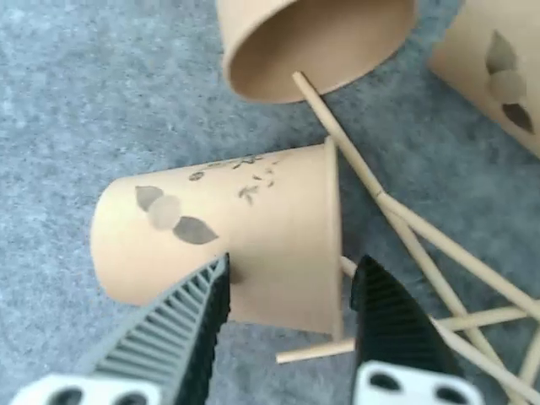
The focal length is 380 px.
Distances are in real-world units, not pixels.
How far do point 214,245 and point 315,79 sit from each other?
0.091 meters

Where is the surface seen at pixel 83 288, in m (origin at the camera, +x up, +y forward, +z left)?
(-0.040, 0.183, 0.089)

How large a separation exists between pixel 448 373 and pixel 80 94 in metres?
0.186

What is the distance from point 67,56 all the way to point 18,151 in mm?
52

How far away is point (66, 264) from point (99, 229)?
0.046 m

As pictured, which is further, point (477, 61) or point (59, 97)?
point (59, 97)

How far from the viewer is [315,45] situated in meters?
0.172

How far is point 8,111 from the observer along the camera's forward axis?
0.185 meters

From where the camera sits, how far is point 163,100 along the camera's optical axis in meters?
0.180

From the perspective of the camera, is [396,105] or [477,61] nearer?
[477,61]

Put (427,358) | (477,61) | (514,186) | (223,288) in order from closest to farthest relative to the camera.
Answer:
(427,358) < (223,288) < (477,61) < (514,186)

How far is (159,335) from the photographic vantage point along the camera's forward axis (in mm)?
89

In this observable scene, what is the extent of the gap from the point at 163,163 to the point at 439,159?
127mm

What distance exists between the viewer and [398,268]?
0.568 feet

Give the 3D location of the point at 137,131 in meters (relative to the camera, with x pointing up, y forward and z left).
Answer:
(0.034, 0.181, 0.063)

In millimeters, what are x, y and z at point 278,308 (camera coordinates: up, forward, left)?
(-37, 134, -3)

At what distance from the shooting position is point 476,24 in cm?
13.0

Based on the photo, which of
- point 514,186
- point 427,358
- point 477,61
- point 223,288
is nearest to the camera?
point 427,358

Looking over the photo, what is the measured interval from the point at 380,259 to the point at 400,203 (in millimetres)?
27

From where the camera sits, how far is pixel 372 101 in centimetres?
17.3

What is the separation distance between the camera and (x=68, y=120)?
7.20 inches

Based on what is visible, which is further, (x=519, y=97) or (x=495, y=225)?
(x=495, y=225)

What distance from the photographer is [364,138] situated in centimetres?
17.3
